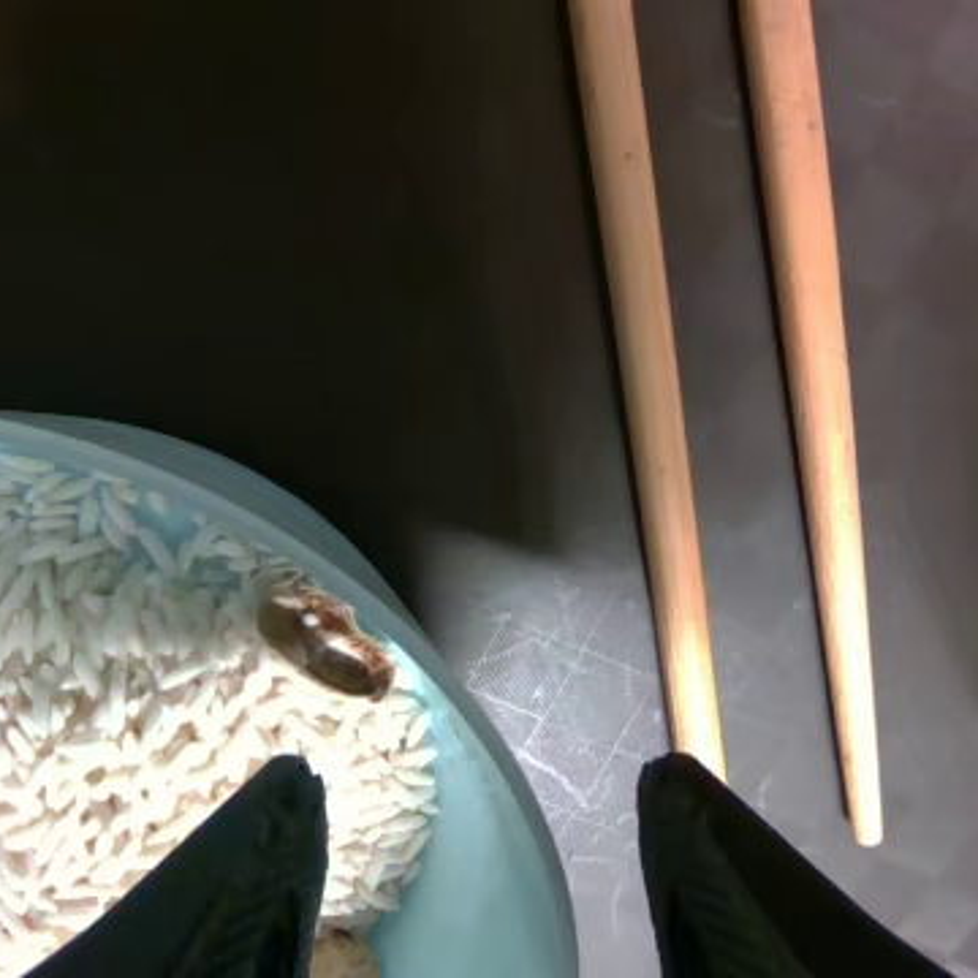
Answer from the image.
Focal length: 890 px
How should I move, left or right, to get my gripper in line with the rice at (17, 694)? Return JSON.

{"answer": "left"}

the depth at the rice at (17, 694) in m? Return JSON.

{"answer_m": 0.112}

